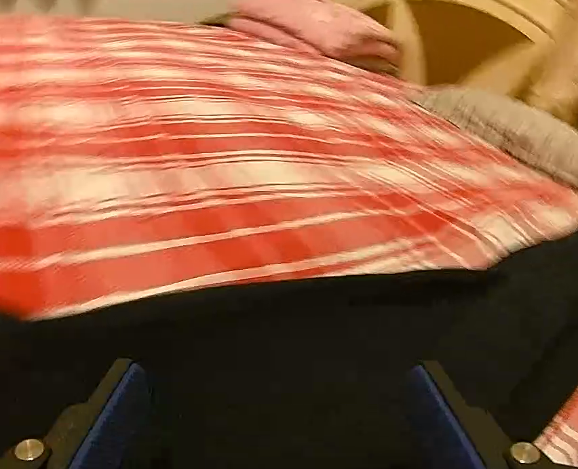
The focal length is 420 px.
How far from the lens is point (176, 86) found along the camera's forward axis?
0.54m

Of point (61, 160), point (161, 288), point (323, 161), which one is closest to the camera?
point (161, 288)

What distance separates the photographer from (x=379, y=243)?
0.31 m

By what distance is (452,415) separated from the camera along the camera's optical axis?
0.08 metres

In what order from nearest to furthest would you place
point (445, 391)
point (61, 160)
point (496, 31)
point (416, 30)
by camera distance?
1. point (445, 391)
2. point (61, 160)
3. point (496, 31)
4. point (416, 30)

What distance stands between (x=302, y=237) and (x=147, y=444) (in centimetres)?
18.5

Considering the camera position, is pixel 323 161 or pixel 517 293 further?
pixel 323 161

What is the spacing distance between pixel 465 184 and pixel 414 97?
571 mm

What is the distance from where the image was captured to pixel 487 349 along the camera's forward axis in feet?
0.73

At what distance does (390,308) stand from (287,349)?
79 mm

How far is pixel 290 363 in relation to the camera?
18.3 centimetres

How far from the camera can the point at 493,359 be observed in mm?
218

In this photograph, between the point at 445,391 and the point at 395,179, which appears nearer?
the point at 445,391

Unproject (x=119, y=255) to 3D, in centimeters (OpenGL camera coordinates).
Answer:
(-9.6, -1.1, -22.2)

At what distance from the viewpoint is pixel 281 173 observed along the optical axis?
1.225ft

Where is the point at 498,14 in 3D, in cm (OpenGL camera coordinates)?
(67.6, 71.1, -108.2)

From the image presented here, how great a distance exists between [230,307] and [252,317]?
0.040ft

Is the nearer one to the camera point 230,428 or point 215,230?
point 230,428

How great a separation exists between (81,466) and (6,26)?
115.1 centimetres

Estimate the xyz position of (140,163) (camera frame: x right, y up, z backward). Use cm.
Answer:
(-12.0, 5.8, -32.1)

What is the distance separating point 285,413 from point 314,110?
53.8 centimetres

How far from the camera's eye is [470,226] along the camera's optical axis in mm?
368

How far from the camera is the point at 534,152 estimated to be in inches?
31.10
